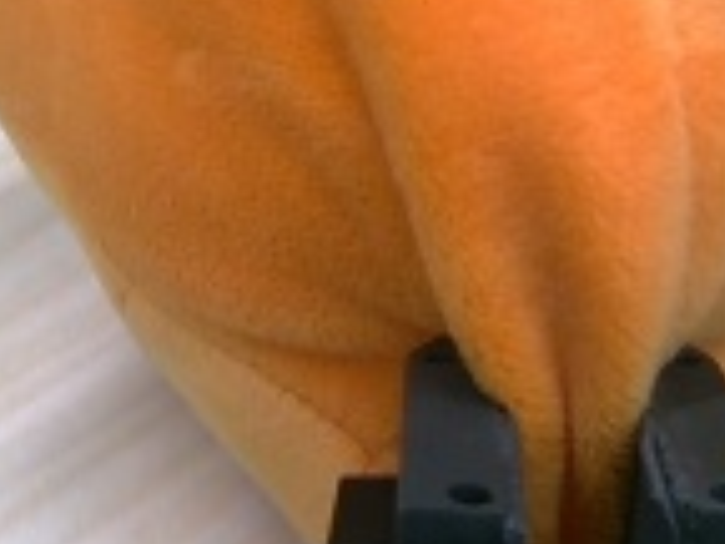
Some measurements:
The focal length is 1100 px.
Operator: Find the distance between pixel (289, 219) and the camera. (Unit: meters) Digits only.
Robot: 0.095
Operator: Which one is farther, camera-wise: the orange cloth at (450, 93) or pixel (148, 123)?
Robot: pixel (148, 123)
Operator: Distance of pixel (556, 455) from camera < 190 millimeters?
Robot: Yes.
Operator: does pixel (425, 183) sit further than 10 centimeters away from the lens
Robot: No.
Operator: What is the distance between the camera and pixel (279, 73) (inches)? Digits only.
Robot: 4.2
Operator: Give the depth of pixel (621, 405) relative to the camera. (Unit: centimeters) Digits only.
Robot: 8.7
